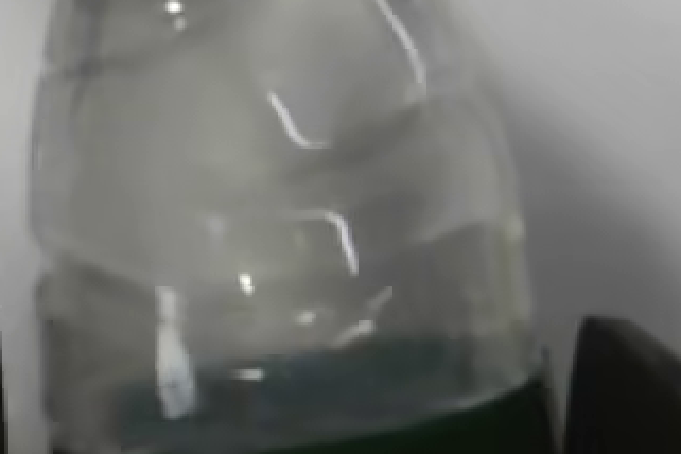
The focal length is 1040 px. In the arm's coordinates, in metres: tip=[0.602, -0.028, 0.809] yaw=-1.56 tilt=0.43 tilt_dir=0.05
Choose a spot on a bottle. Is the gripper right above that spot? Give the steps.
Bottle: pixel (295, 389)
Spot straight below the gripper: (281, 421)
Error right in the image ≈ 0.001 m
Error up in the image ≈ 0.007 m
Image right, in the arm's axes = (cos(yaw), sin(yaw)) = (cos(-1.56), sin(-1.56)) = (0.011, -1.000)
Image up, in the arm's axes = (-sin(yaw), cos(yaw)) = (1.000, 0.011)
Move = error right * image right + error up * image up = 0.001 * (0.011, -1.000) + 0.007 * (1.000, 0.011) = (0.007, -0.001) m
Target = tip + move = (0.602, -0.028) + (0.007, -0.001) = (0.609, -0.029) m
Distance to move = sqrt(0.007^2 + (-0.001)^2) = 0.007 m
Lined up (within 0.02 m)? 0.007 < 0.02, so yes
